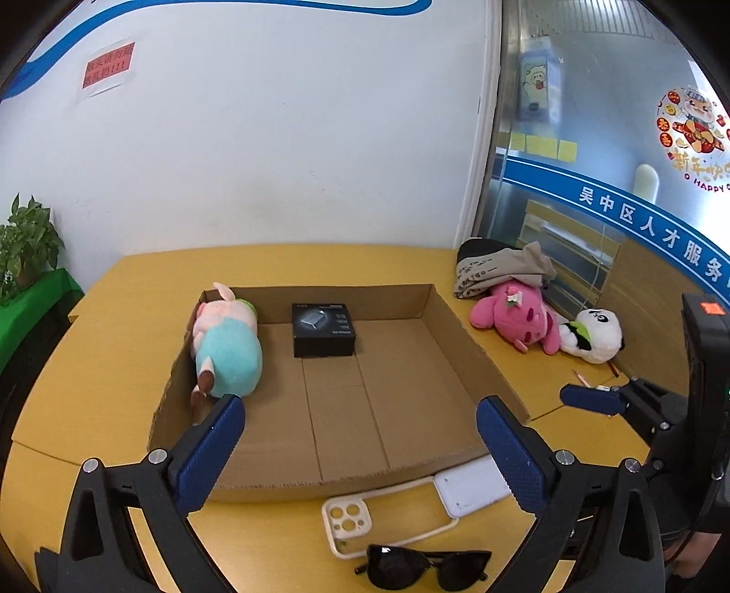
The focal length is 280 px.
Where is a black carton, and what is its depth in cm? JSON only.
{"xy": [324, 330], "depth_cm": 45.1}
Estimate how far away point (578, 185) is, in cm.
60.8
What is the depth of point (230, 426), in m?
0.092
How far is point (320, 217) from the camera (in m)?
0.907
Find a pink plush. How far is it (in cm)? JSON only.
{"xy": [515, 317], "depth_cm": 52.5}
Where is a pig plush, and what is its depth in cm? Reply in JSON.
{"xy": [226, 340], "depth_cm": 31.8}
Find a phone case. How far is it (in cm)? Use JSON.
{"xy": [346, 522], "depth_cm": 24.4}
